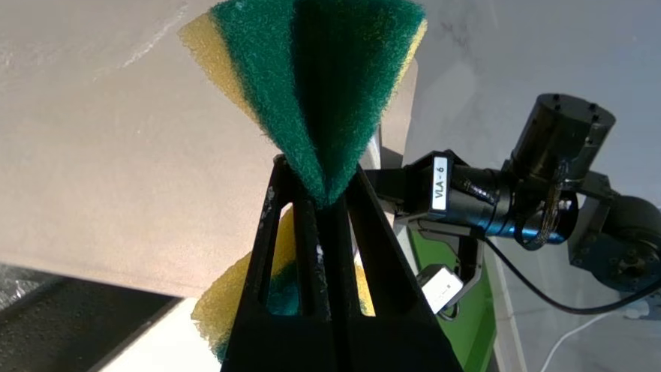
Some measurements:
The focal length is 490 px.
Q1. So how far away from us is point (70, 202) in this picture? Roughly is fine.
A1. 321 millimeters.

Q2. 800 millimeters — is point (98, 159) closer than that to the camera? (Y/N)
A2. Y.

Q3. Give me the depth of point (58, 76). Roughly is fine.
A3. 329 millimeters.

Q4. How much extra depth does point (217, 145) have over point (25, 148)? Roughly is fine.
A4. 63 millimeters.

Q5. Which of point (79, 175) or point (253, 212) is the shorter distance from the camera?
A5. Point (79, 175).

